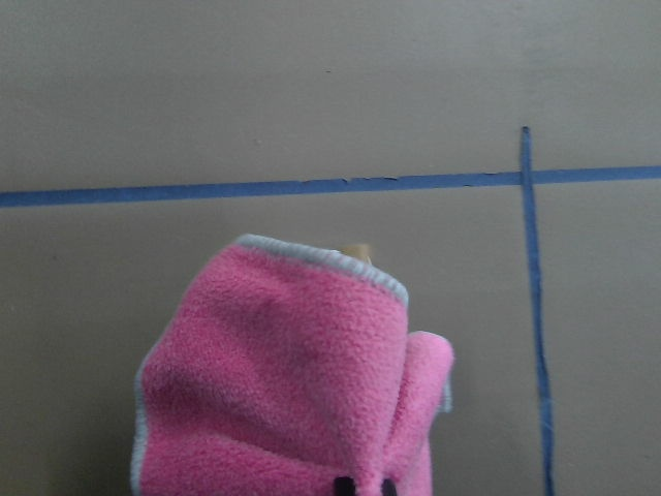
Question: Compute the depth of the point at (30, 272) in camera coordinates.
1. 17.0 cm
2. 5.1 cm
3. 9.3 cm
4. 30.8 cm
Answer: 4. 30.8 cm

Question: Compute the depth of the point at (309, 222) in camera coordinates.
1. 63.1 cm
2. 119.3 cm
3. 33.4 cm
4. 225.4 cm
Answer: 3. 33.4 cm

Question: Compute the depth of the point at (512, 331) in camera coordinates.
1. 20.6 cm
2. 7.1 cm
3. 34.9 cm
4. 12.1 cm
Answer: 3. 34.9 cm

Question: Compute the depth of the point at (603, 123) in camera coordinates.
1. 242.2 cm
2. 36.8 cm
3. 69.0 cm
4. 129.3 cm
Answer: 2. 36.8 cm

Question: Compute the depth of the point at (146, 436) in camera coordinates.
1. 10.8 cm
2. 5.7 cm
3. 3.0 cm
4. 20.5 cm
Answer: 4. 20.5 cm

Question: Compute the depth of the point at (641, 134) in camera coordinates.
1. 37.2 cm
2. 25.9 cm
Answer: 1. 37.2 cm

